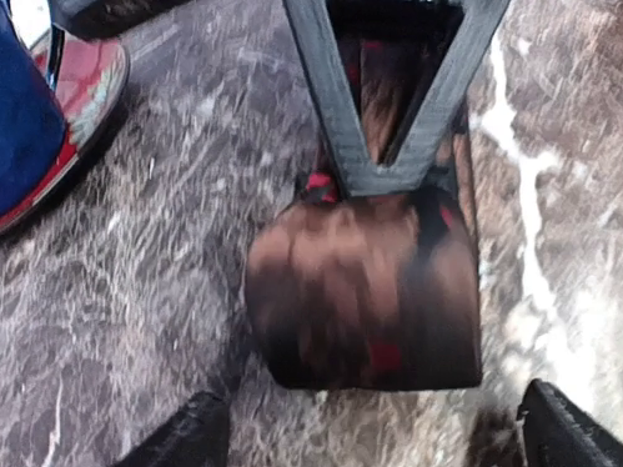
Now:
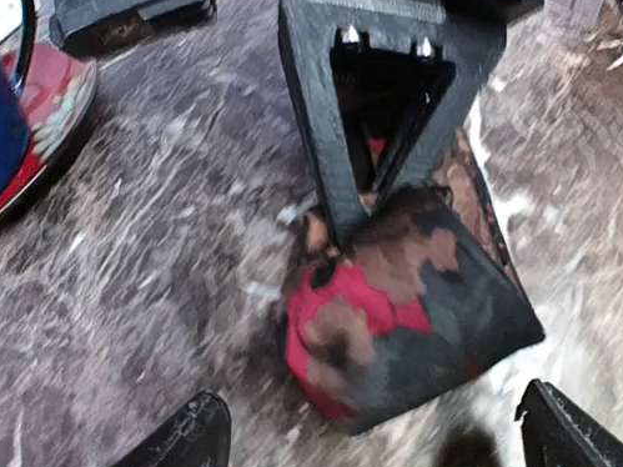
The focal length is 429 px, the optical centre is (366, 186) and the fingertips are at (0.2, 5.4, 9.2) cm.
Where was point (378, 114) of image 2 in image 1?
[395, 71]
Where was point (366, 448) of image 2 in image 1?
[393, 408]
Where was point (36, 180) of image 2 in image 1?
[72, 167]
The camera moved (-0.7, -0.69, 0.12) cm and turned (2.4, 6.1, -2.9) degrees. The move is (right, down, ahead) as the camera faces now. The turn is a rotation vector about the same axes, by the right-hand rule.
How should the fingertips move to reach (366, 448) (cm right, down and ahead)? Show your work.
Match in image 1: (393, 408)
Lens distortion: large, but it mostly cancels out here
With the camera's turn undone = (393, 408) rotated by (-2.4, -6.1, 2.9) degrees = (335, 431)
Parallax in x = 335 - 366 = -31 px
Pixels from centre = 335 - 366 = -31 px
Depth = (focal length * move right - pixels from centre * move ahead) / parallax = (429 * (-0.7) - (-31) * 0.12) / (-31) = (-300.3 - (-3.72)) / (-31) = -296.58 / (-31) = 9.6 cm
Right of the camera ≈ 0.0 cm
Down from the camera ≈ 6.7 cm
From the fingertips = (right, down, depth) - fingertips = (0.0, 6.7, 9.6) - (0.2, 5.4, 9.2) = (-0.2, 1.3, 0.4) cm
Between the fingers? maybe
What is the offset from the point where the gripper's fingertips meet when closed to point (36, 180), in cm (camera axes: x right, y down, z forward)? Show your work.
Match in image 1: (72, 167)
Lens distortion: too large to triangulate
Estimated depth ≈ 14.3 cm
Right of the camera ≈ -13.8 cm
Down from the camera ≈ -0.3 cm
From the fingertips = (right, down, depth) - fingertips = (-13.8, -0.3, 14.3) - (0.2, 5.4, 9.2) = (-14.0, -5.7, 5.1) cm
Between the fingers? no
